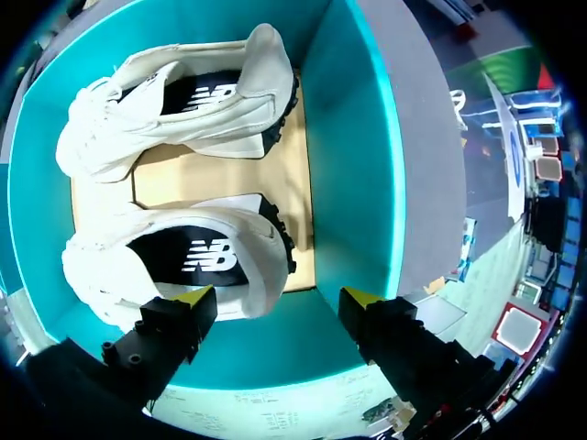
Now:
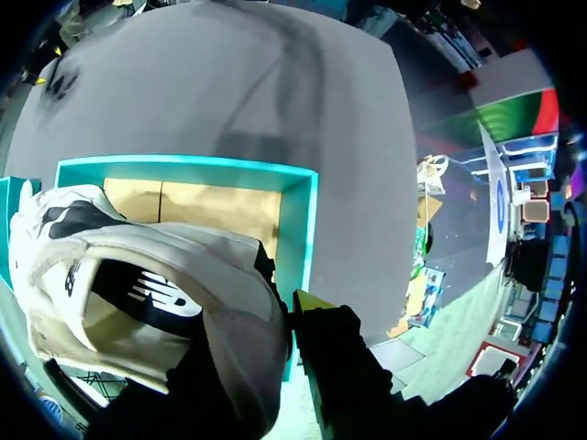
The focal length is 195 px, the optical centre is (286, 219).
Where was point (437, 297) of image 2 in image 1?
[471, 247]
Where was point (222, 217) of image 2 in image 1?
hidden
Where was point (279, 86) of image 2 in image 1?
out of view
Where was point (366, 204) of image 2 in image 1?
[406, 98]
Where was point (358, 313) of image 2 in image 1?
[421, 246]
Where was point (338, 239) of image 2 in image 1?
hidden
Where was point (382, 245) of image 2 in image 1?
[434, 150]
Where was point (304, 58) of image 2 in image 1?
out of view
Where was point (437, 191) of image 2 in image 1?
[461, 126]
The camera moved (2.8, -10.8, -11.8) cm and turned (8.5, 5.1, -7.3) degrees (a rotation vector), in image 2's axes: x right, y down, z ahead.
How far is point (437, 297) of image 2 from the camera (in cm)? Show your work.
In image 1: (471, 247)
Lens distortion: too large to triangulate
Depth ≈ 112.8 cm
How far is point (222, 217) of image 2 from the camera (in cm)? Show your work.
In image 1: hidden, so can't triangulate
Depth ≈ 31.1 cm
